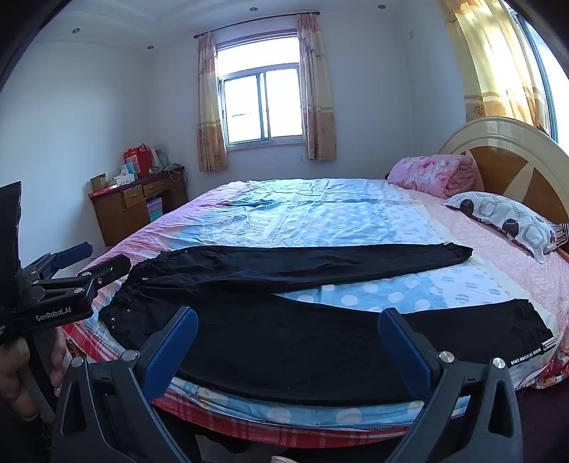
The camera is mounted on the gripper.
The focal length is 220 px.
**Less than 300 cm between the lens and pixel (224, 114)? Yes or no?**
Yes

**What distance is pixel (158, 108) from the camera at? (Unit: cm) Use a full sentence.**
The estimated depth of pixel (158, 108) from the camera is 217.8 cm.

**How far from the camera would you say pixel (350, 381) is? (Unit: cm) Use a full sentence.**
Pixel (350, 381) lies at roughly 23.5 cm from the camera.

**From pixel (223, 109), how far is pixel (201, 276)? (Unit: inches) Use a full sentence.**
The direct distance between pixel (223, 109) and pixel (201, 276) works out to 98.4 in.

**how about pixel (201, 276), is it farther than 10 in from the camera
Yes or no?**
Yes

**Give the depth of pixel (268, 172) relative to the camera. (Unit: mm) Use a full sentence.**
The z-distance from the camera to pixel (268, 172) is 2447 mm.

